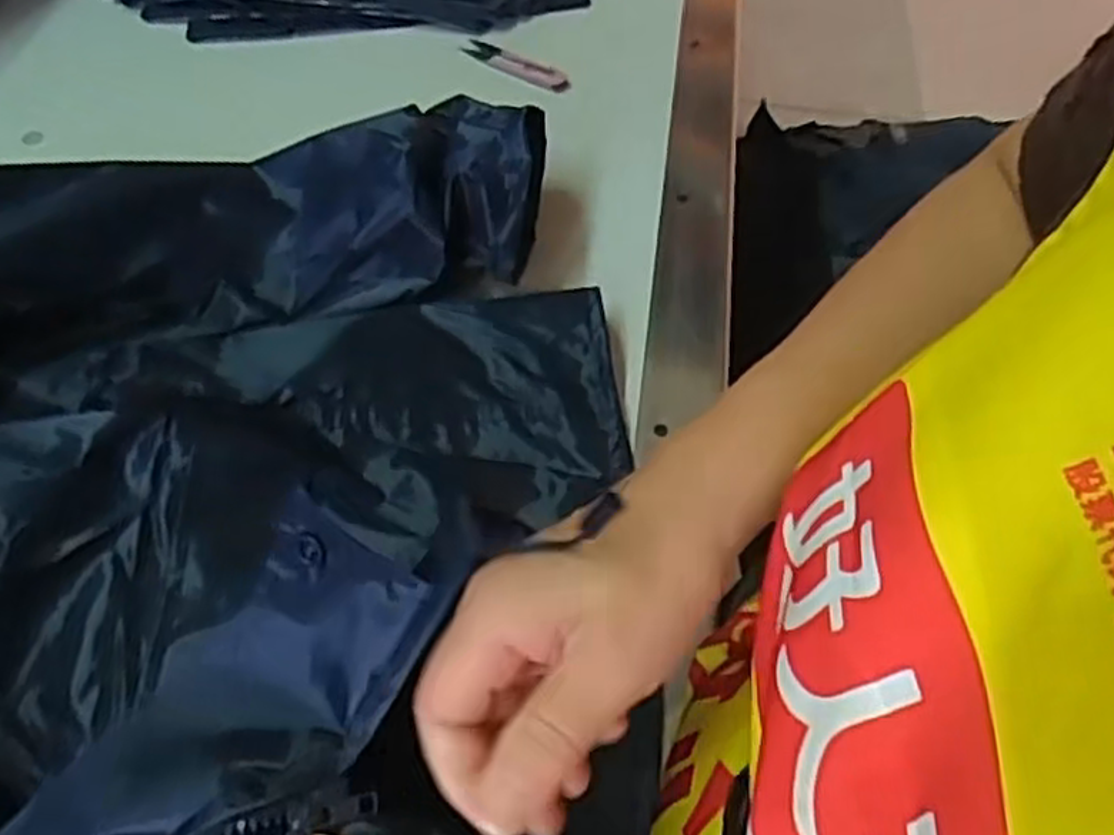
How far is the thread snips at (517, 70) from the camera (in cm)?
76.6
